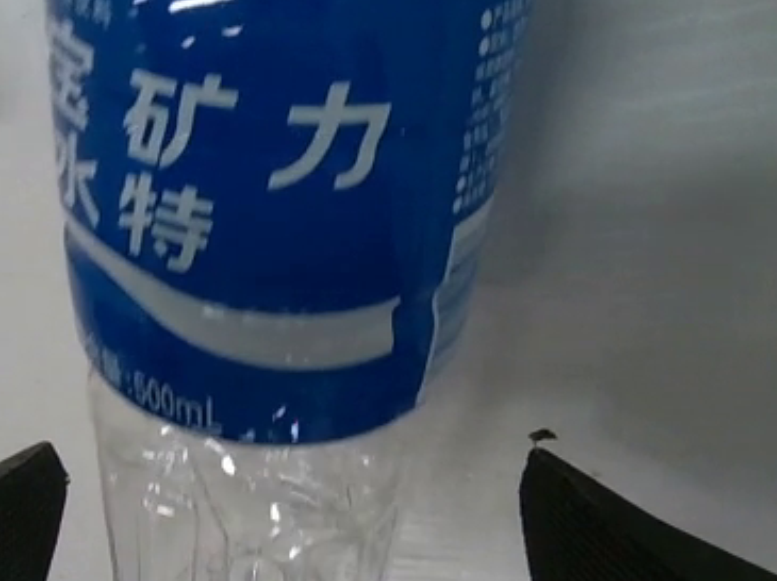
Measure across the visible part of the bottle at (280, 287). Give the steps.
Actual span ~ 5.6 cm
Endpoints: (71, 287), (467, 287)
Span in the image = 467 - 71 = 396 px
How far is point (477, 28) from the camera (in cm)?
9.3
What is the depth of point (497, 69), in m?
0.10
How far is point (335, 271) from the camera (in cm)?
10.1
